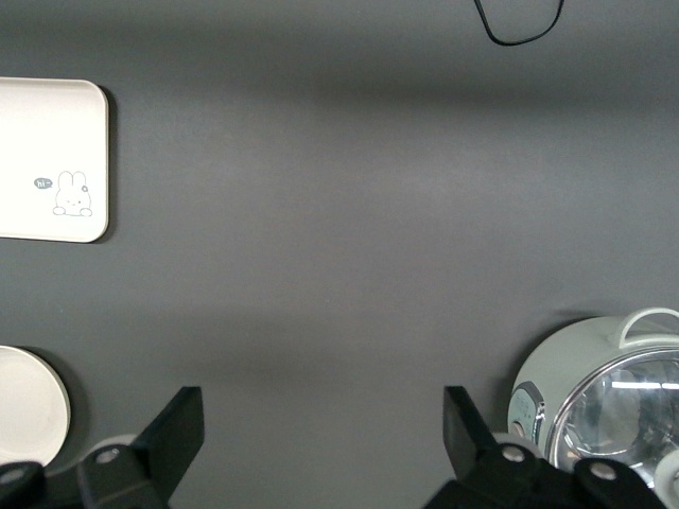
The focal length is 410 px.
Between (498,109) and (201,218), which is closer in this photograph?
(498,109)

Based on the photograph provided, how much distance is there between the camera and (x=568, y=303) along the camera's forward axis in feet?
1.76

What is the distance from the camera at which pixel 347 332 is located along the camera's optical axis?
565 millimetres

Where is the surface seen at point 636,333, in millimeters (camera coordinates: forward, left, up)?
(445, -322, -85)

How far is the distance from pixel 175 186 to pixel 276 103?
0.591 ft

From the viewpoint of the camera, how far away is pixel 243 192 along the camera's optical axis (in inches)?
22.05

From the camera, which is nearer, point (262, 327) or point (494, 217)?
point (494, 217)

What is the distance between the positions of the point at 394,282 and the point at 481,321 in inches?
5.01

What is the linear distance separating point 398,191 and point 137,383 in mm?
469

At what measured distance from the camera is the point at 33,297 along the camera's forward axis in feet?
1.98

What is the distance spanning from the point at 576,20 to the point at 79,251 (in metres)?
0.73

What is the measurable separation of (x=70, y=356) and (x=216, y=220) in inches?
12.20

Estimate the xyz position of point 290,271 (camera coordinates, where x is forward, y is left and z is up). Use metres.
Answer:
(0.565, 0.072, -0.022)

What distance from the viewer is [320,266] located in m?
0.56

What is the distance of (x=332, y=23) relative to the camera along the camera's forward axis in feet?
1.74

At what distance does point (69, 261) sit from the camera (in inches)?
23.35

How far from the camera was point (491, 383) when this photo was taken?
55.4 cm

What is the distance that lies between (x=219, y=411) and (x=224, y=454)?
0.215ft

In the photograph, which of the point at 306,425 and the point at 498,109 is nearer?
the point at 498,109

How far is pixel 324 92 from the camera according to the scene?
1.764 ft

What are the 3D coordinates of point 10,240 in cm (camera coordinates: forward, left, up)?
(59.8, 48.9, 2.4)
